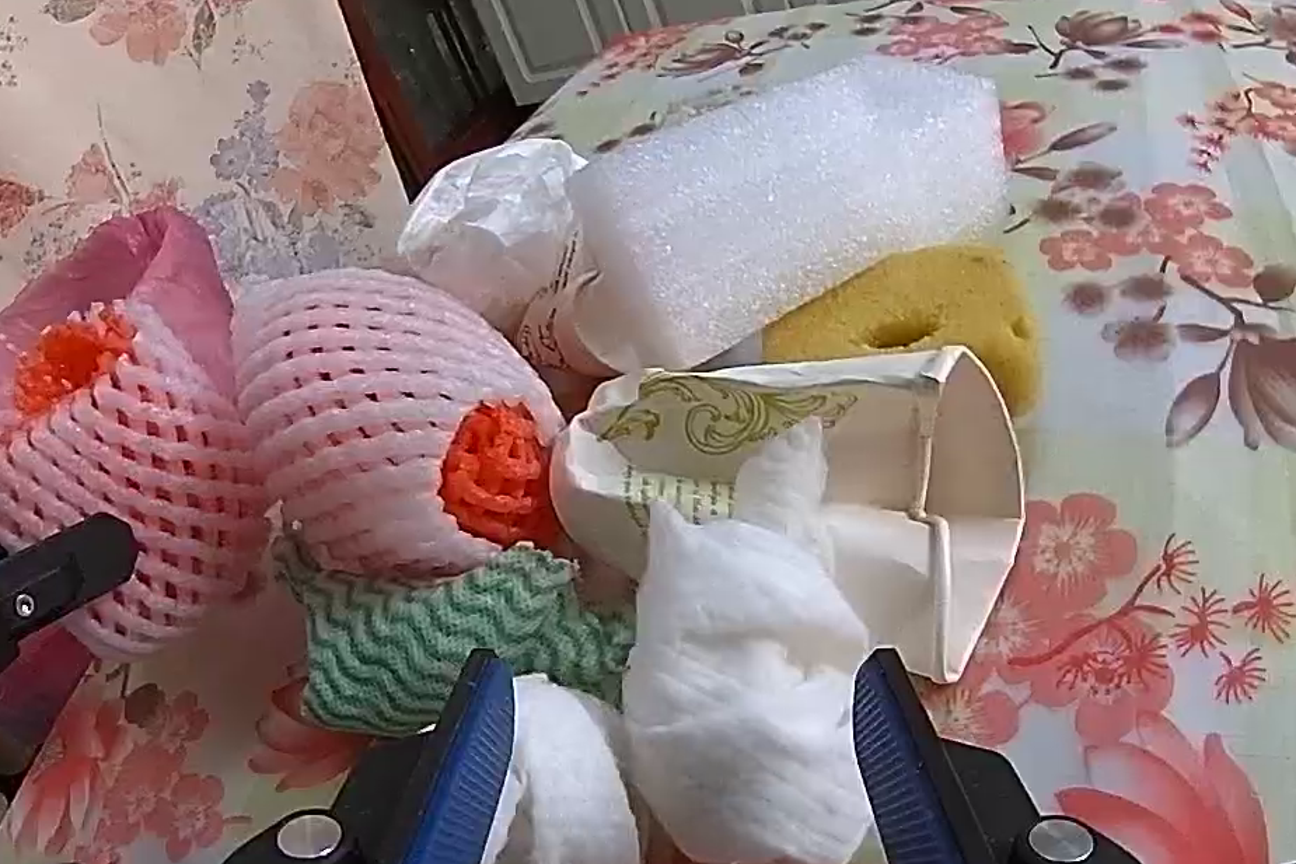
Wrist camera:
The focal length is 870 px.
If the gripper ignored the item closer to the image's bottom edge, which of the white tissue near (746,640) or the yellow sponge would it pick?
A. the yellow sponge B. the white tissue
A
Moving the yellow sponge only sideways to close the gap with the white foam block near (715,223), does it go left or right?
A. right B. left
B
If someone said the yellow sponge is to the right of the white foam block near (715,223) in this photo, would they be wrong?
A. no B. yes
A
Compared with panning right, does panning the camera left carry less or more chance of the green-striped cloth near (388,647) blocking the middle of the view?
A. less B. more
B
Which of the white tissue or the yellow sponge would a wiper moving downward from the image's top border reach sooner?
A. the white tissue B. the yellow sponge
B
